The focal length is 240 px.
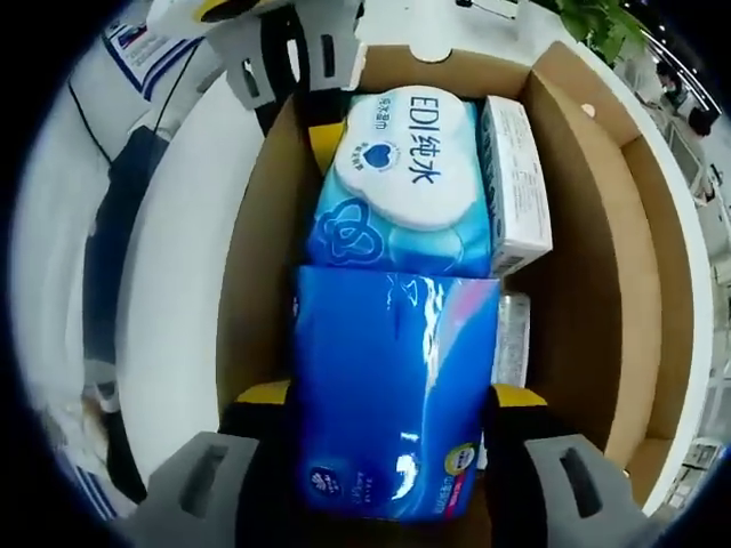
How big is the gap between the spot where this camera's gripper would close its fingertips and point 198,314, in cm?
17.4

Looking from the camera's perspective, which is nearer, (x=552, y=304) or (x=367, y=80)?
(x=552, y=304)

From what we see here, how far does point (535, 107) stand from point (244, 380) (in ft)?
0.75

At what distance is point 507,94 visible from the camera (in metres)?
0.12

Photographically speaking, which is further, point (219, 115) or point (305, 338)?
point (219, 115)

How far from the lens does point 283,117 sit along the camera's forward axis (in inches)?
3.68

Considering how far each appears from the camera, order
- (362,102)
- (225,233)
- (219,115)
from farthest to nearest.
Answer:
1. (219,115)
2. (225,233)
3. (362,102)

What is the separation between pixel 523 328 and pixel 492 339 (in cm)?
3.7

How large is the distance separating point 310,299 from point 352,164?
70 millimetres

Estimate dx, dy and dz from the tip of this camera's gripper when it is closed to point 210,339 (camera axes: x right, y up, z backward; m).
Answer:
(-0.150, 0.005, -0.030)

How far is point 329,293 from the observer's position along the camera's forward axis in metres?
0.10

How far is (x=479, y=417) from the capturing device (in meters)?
0.09

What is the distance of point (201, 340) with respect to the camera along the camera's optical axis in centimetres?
15.8

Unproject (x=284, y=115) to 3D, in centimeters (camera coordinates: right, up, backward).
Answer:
(-4.8, 8.2, -9.4)

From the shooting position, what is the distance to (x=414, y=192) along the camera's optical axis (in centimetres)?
10.6

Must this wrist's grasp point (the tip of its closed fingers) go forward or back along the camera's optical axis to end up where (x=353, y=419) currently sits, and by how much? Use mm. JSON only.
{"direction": "back", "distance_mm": 38}

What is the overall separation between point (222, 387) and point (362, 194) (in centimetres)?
10.5

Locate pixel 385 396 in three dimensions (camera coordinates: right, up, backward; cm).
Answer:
(0.2, -4.8, -8.9)

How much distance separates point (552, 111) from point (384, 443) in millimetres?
199

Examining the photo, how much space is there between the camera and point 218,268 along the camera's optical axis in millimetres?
170

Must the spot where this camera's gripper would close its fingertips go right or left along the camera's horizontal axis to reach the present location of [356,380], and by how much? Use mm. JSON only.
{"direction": "left", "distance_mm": 21}

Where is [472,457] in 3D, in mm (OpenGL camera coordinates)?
(44, -86, -86)

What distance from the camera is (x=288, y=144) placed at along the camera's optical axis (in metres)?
0.10

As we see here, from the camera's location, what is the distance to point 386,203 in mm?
106

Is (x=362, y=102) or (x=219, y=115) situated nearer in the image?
(x=362, y=102)

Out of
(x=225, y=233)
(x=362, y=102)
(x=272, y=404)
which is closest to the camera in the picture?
(x=272, y=404)
